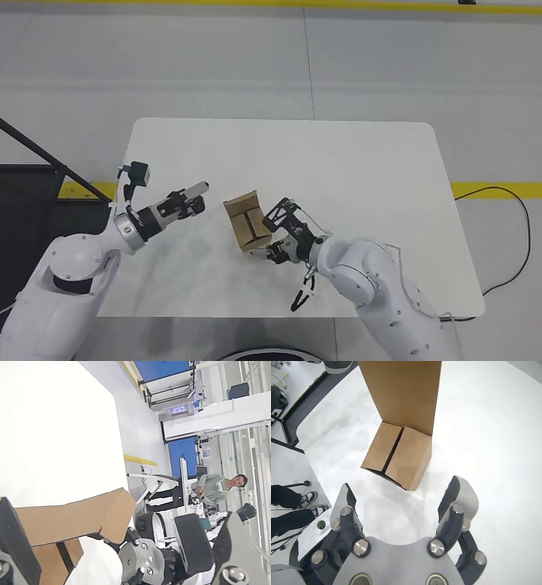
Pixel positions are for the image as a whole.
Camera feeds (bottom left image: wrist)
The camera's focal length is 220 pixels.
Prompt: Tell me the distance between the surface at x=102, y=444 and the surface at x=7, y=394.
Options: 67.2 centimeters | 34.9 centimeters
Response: 34.9 centimeters

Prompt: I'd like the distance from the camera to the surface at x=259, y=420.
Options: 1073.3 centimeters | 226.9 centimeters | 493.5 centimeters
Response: 493.5 centimeters

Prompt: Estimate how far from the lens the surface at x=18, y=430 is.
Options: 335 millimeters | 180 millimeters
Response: 335 millimeters

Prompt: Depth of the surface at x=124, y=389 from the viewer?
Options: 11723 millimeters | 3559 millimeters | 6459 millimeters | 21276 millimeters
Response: 3559 millimeters

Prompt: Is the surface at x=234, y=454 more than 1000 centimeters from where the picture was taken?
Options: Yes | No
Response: No

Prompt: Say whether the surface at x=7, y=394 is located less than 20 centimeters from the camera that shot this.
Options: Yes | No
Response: No

